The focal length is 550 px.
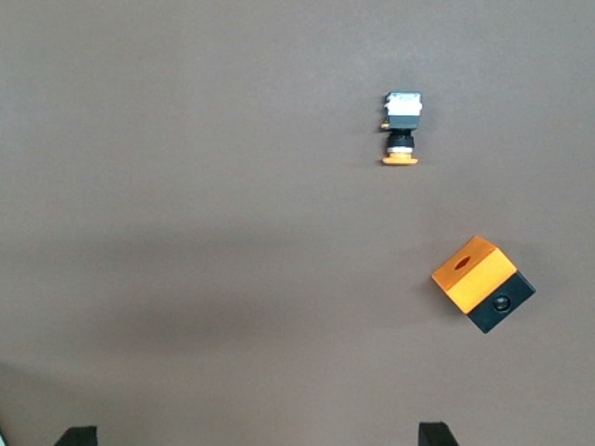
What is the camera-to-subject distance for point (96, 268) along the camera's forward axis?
0.653 m

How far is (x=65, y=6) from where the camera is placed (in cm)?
60.6

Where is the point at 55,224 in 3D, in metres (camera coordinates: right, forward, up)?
(-0.289, 0.646, -0.002)

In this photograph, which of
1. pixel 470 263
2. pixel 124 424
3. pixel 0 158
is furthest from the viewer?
pixel 124 424

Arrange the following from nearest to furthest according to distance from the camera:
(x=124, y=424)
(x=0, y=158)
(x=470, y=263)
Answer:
(x=470, y=263)
(x=0, y=158)
(x=124, y=424)

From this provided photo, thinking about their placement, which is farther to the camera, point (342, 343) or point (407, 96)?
point (342, 343)

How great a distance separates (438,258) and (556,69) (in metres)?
0.246

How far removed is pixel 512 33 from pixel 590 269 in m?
0.287

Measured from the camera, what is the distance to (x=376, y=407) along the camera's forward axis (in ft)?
2.208

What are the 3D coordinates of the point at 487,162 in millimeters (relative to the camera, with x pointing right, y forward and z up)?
(216, 622, 69)

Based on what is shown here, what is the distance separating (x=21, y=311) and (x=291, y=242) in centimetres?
34.5

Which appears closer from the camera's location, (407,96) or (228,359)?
(407,96)

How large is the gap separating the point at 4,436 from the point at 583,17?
2.814ft

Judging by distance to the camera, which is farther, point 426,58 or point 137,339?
point 137,339

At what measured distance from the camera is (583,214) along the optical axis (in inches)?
24.74

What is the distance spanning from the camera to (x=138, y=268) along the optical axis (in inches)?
25.67

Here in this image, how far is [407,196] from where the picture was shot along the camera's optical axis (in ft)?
2.068

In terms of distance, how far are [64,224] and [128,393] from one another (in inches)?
8.86

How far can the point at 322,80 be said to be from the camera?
2.011ft

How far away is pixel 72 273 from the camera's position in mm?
655

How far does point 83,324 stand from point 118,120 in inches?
9.96

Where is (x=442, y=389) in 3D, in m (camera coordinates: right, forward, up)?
(0.179, 0.667, -0.205)

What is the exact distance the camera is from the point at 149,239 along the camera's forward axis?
2.120 ft
